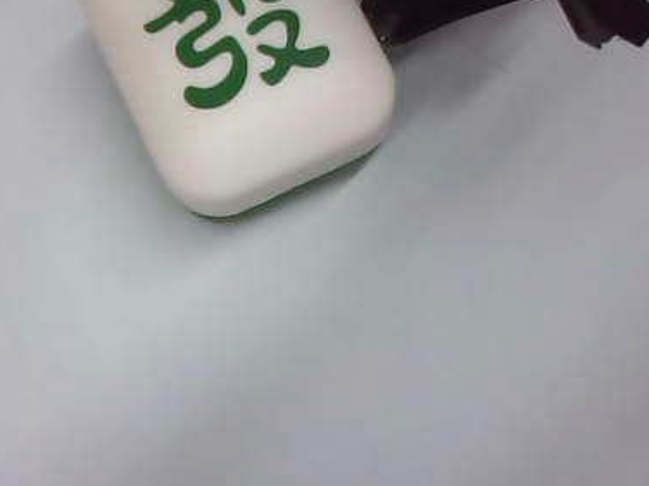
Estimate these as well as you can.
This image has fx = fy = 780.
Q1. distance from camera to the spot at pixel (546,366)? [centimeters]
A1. approx. 30.8 cm

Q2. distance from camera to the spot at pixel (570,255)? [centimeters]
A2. approx. 31.8 cm

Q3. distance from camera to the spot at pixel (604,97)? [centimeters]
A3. approx. 33.5 cm

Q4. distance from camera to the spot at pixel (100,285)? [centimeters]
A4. approx. 29.6 cm

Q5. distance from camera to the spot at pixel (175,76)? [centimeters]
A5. approx. 26.0 cm

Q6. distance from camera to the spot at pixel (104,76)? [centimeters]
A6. approx. 31.4 cm

